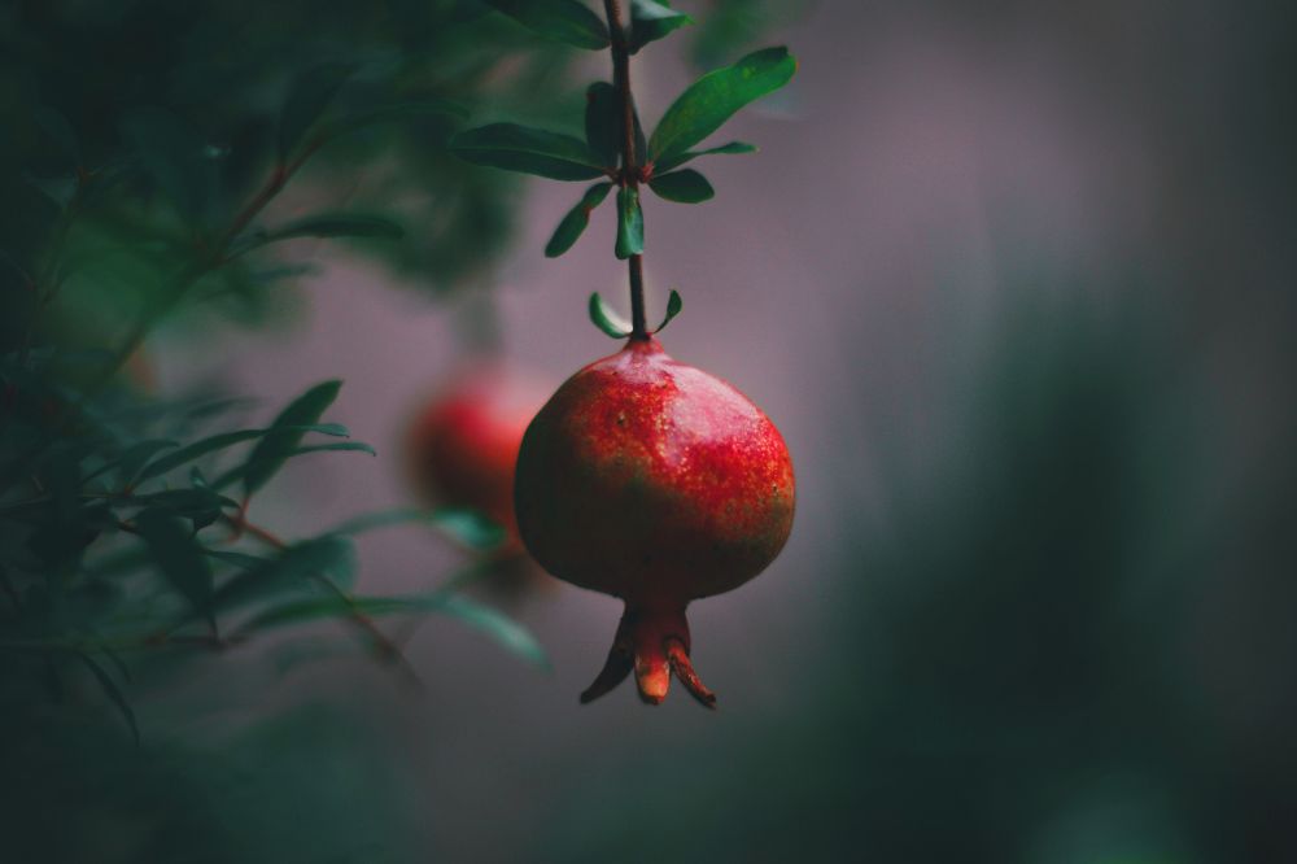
Tell me how wide the pomegranate calyx is. I need it in inches. Approximately 1.1in.
How wide does the hand have to open to take the dark green foliage @ (528, 152) (inches)? Approximately 0.5in.
Distance of the pomegranate @ (653, 502) from the lens (inches)? Approximately 13.9in.
How much does the dark green foliage @ (528, 152) measure along its longest side (inches)? Approximately 1.8in.
Is the pomegranate @ (653, 502) more than 5in in width? No.
